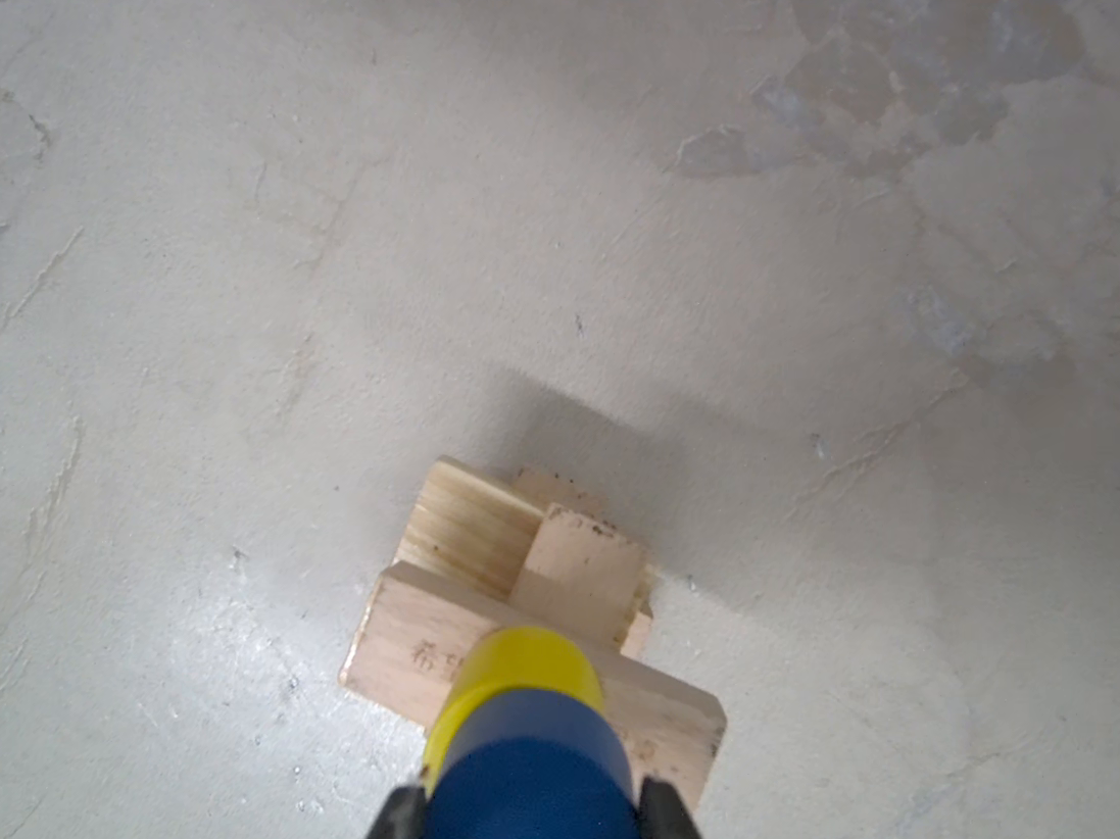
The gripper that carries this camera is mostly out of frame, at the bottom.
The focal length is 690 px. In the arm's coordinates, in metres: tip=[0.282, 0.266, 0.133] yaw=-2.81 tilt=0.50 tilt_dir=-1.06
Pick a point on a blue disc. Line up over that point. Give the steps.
Blue disc: at (531, 816)
Where the gripper would land: (523, 837)
Error right in the image ≈ 0.000 m
Error up in the image ≈ 0.004 m
Image right, in the arm's axes = (cos(yaw), sin(yaw)) = (cos(-2.81), sin(-2.81)) = (-0.946, -0.326)
Image up, in the arm's axes = (-sin(yaw), cos(yaw)) = (0.326, -0.946)
Move = error right × image right + error up × image up = 0.000 × (-0.946, -0.326) + 0.004 × (0.326, -0.946) = (0.001, -0.004) m
New position = tip + move = (0.282, 0.266) + (0.001, -0.004) = (0.283, 0.262) m
Distance to move = √(0.001² + (-0.004)²) = 0.004 m
Lined up before moving (within 0.02 m)? 0.004 < 0.02, so yes
